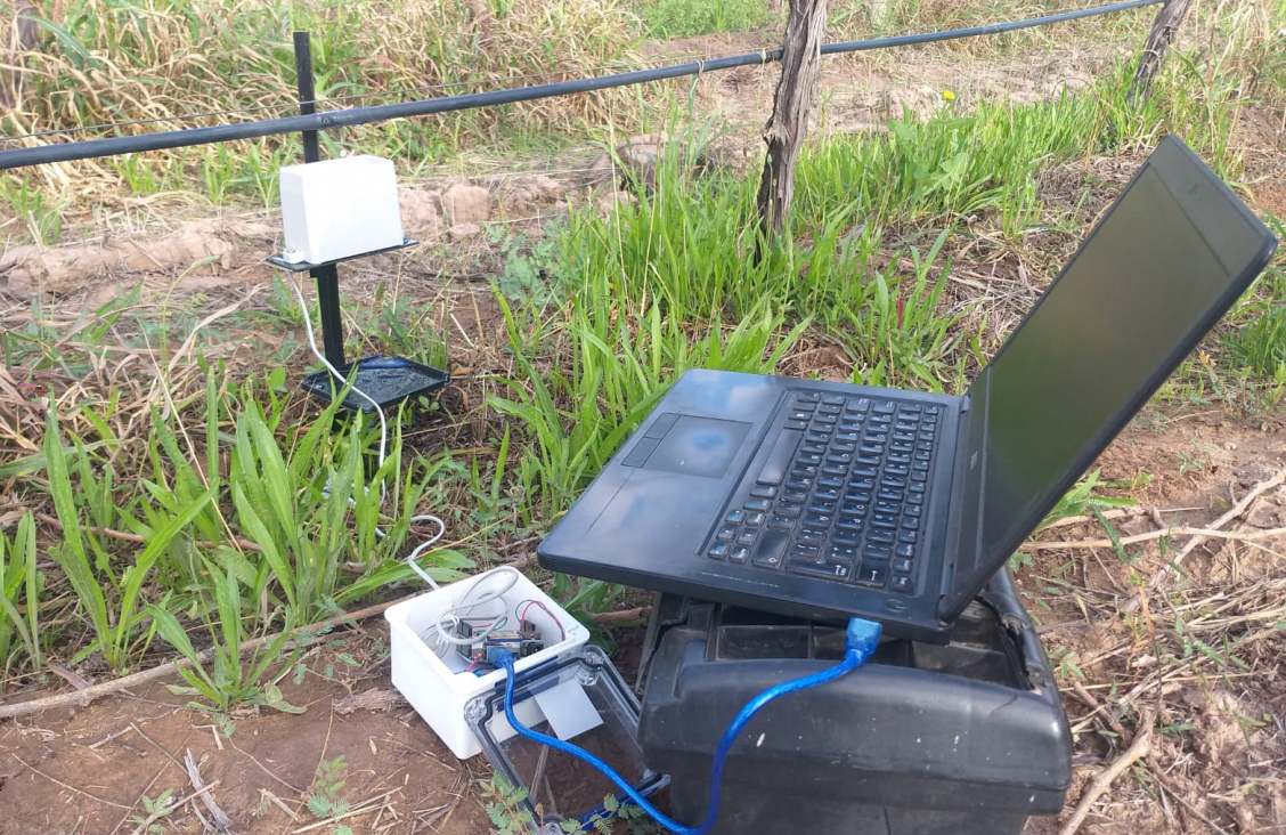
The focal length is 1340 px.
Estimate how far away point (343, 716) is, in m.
0.814
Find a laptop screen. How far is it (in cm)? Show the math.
Location: (1107, 339)
Opposite edges: (957, 577), (1215, 180)
Size in pixels = √((1215 − 957)² + (577 − 180)²) = 473 px
True size ≈ 24.2 cm
Depth = focal length × true size / size in pixels = 1340 × 24.2 / 473 = 68.6 cm
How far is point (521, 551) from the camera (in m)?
0.986
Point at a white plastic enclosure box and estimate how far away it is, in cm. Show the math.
Location: (464, 686)
Opposite edges: (400, 691), (560, 606)
Size in pixels = √((560 − 400)² + (691 − 606)²) = 181 px
True size ≈ 10.7 cm
Depth = focal length × true size / size in pixels = 1340 × 10.7 / 181 = 79.2 cm
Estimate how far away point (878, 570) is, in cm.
70.4
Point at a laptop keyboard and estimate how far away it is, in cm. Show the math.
Location: (837, 494)
Opposite edges: (734, 564), (941, 416)
Size in pixels = √((941 − 734)² + (564 − 416)²) = 254 px
True size ≈ 14.8 cm
Depth = focal length × true size / size in pixels = 1340 × 14.8 / 254 = 78.1 cm
